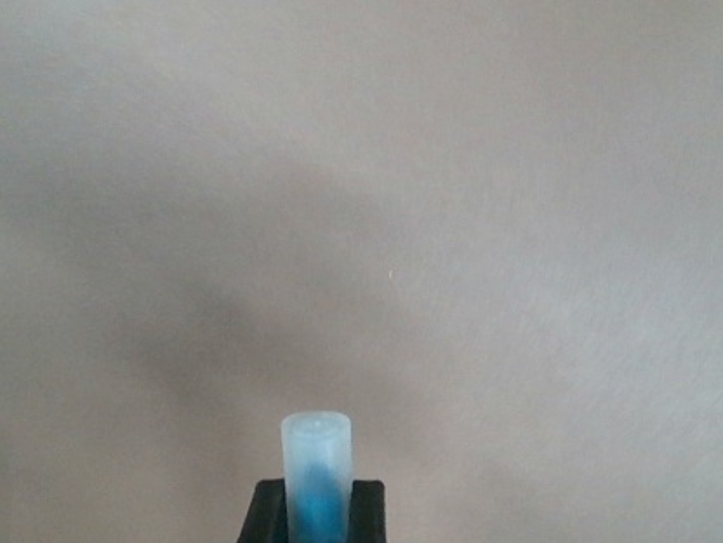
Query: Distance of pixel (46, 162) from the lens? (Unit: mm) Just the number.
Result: 280
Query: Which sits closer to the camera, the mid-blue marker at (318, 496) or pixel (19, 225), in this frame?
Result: mid-blue marker at (318, 496)
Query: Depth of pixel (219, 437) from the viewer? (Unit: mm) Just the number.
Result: 277
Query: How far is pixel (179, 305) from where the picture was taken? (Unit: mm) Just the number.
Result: 277
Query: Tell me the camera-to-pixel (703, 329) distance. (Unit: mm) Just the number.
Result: 264
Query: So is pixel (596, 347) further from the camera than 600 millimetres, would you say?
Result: no
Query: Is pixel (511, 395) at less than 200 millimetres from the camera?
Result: no
